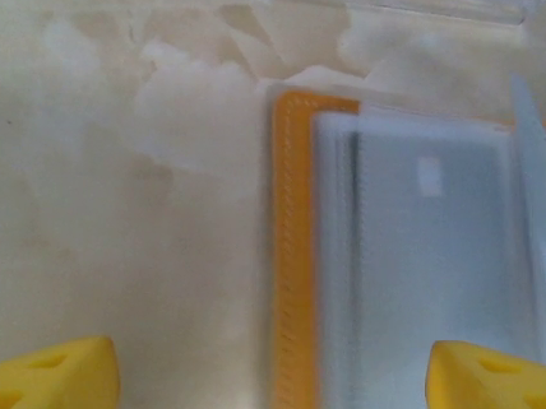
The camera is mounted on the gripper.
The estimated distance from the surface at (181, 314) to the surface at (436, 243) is 0.075 meters.
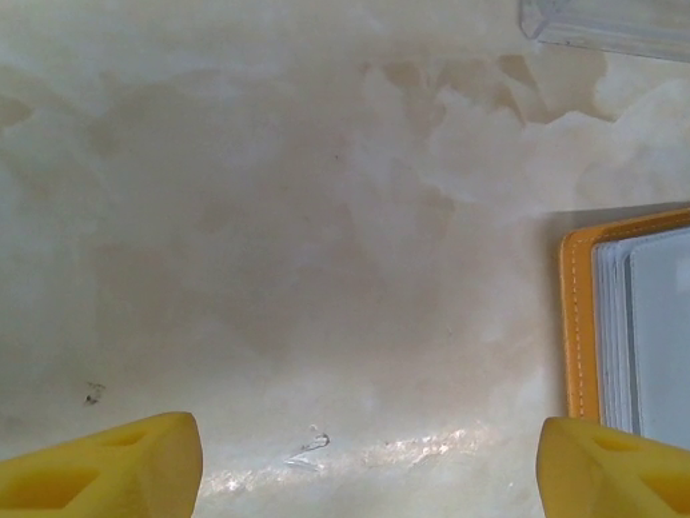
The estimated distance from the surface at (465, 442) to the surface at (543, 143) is 0.094 meters.
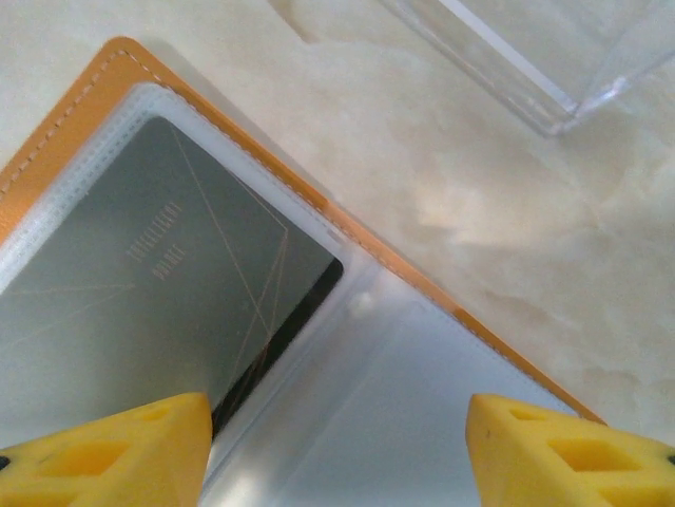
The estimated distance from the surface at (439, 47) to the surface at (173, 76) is 0.067 meters.
